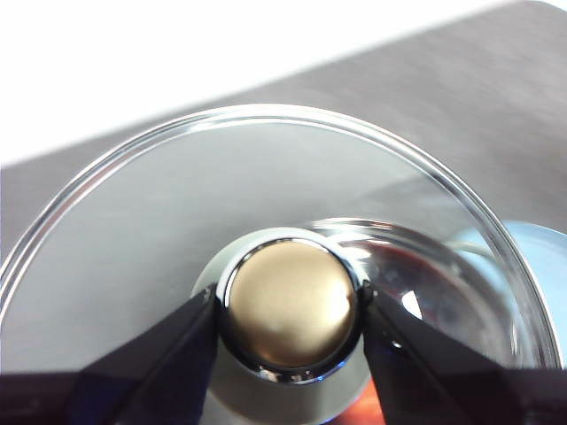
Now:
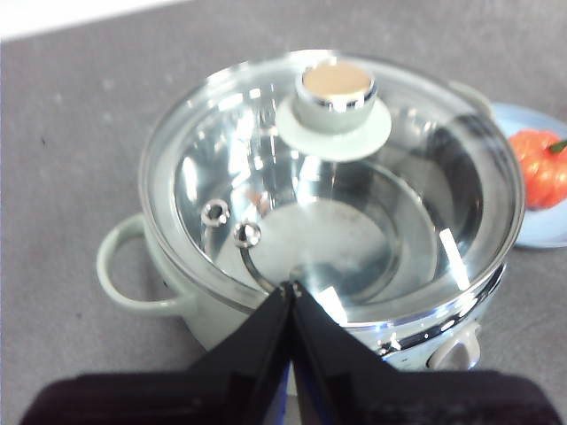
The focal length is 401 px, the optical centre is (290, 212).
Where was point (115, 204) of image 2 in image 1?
hidden
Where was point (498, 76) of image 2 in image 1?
[524, 182]
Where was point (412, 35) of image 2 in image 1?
[437, 140]
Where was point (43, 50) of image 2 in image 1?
hidden
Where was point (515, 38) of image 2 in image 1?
[537, 138]
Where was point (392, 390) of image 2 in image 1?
on the gripper
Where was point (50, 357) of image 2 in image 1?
out of view
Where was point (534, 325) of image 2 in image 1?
out of view
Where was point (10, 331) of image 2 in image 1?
out of view
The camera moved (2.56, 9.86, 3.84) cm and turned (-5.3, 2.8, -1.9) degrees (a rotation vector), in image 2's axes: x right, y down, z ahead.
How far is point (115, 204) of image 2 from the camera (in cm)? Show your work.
Same point in image 1: hidden, so can't triangulate
Depth by eye: about 42.1 cm
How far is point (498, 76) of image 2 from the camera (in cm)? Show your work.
Same point in image 1: (524, 182)
Lens distortion: small
Corrected for the turn = (524, 182) rotated by (5.3, -2.8, 1.9) degrees = (502, 153)
Parallax in y = 153 - 76 = 77 px
Pixels from centre = 153 - 212 = -59 px
Depth = (focal length * move down - pixels from centre * move ahead) / parallax = (401 * 9.86 - (-59) * 3.84) / 77 = (3953.86 - (-226.56)) / 77 = 4180.42 / 77 = 54.3 cm
